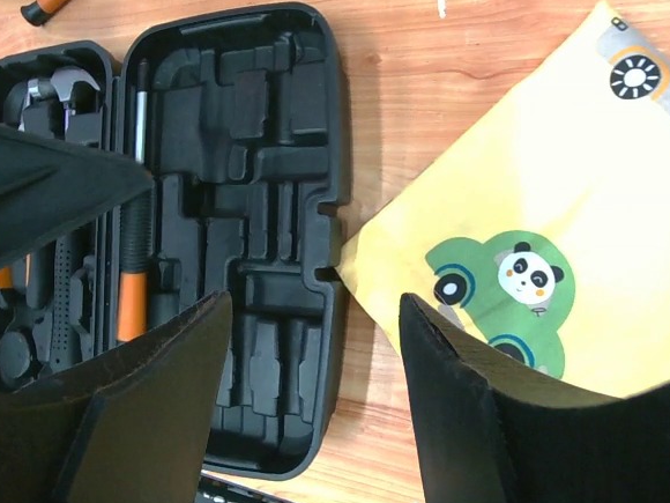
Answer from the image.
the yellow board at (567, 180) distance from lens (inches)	8.0
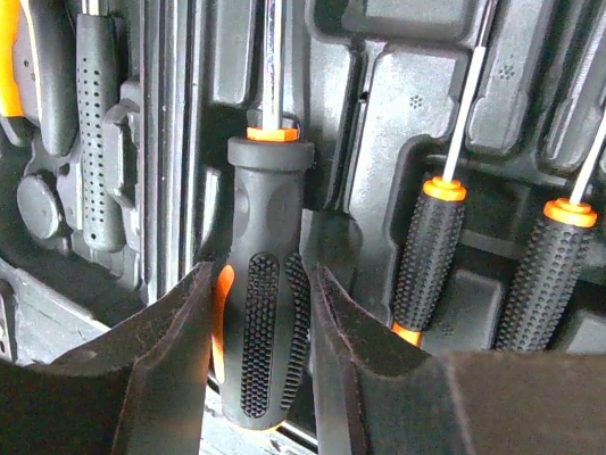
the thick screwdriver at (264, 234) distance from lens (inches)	4.9
